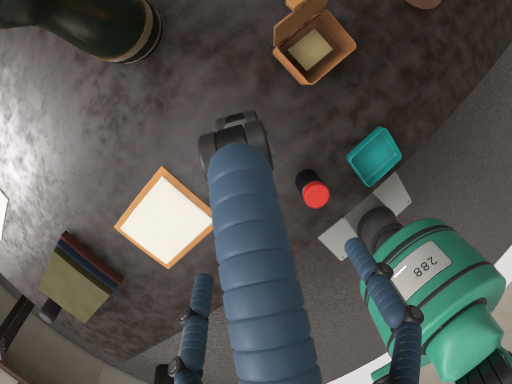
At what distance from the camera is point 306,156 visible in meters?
0.495

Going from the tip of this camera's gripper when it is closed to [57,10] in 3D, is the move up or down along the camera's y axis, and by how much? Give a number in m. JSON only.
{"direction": "up", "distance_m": 0.210}

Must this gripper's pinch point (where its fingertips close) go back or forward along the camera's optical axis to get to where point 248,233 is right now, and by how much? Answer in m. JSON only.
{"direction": "back", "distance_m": 0.129}

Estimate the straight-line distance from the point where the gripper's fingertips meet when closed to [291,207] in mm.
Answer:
375

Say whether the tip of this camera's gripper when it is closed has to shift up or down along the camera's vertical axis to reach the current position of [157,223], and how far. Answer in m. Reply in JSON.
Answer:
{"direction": "down", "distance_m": 0.047}

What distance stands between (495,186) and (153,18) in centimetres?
260.7

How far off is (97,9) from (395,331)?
410 millimetres

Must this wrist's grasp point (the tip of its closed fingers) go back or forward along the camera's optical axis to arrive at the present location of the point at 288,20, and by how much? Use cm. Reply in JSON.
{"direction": "forward", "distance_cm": 9.4}

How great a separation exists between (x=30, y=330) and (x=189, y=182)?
324.7cm

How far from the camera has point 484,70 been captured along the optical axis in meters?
0.409

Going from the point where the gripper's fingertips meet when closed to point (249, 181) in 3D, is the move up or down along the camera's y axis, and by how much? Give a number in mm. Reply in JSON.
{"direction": "up", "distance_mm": 28}

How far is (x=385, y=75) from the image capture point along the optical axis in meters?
0.428

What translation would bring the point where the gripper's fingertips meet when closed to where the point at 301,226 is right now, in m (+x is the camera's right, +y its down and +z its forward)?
(0.097, 0.055, 0.391)

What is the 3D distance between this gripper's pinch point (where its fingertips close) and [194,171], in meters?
0.355

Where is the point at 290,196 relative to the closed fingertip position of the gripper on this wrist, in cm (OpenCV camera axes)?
(6.6, -1.6, 35.7)

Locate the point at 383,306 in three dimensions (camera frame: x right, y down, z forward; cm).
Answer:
(7.6, 6.8, 12.2)

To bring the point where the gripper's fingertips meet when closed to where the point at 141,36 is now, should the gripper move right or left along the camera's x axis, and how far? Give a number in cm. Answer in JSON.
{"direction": "left", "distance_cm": 18.9}

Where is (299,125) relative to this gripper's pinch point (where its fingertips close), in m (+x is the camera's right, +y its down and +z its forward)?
(0.077, -0.157, 0.294)

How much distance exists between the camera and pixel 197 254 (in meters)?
0.582

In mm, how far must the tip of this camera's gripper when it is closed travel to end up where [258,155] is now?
123
